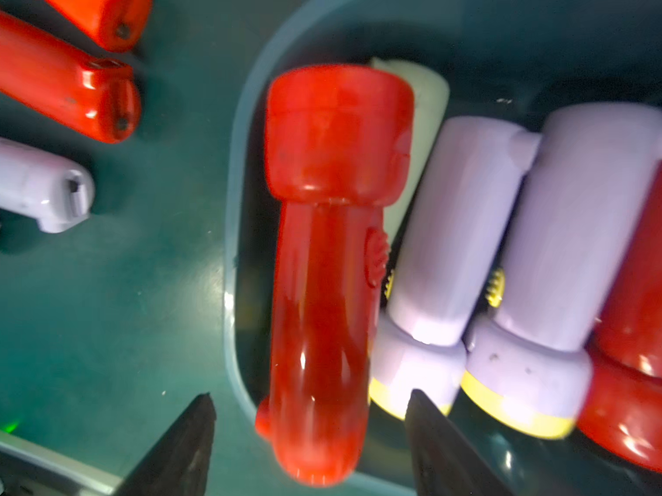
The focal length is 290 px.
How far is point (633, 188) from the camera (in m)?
0.104
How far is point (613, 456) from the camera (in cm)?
12.5
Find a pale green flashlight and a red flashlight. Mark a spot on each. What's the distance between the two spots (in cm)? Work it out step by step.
Pale green flashlight: pixel (427, 118), depth ≈ 11.2 cm
Red flashlight: pixel (318, 271), depth ≈ 8.3 cm
Difference across the image ≈ 6.8 cm
Depth difference = 11.2 - 8.3 = 2.9 cm
Total distance = √(difference across the image² + depth difference²) = √(6.8² + 2.9²) = 7.4 cm
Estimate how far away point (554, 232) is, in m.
0.112
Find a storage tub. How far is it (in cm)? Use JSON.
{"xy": [233, 253], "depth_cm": 10.5}
